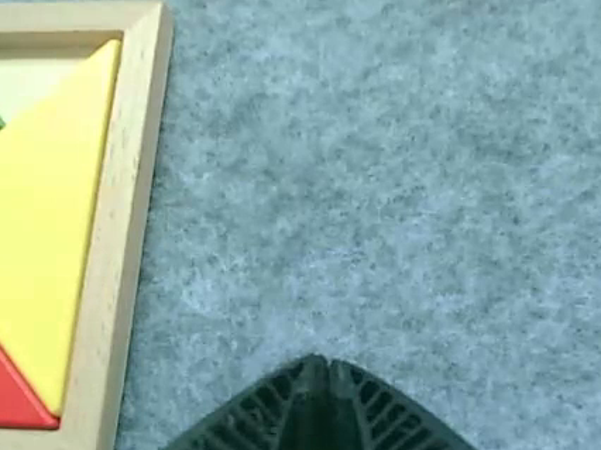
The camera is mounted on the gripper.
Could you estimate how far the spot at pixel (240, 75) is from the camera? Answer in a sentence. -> The camera's distance to the spot at pixel (240, 75) comes out to 17.2 cm.
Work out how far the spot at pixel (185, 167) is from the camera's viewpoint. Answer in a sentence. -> From the viewpoint of this photo, the spot at pixel (185, 167) is 16.7 cm away.
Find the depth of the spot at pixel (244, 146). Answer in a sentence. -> Relative to the camera, the spot at pixel (244, 146) sits at a depth of 16.5 cm.
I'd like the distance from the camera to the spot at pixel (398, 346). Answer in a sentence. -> Seen from the camera, the spot at pixel (398, 346) lies at a depth of 14.3 cm.
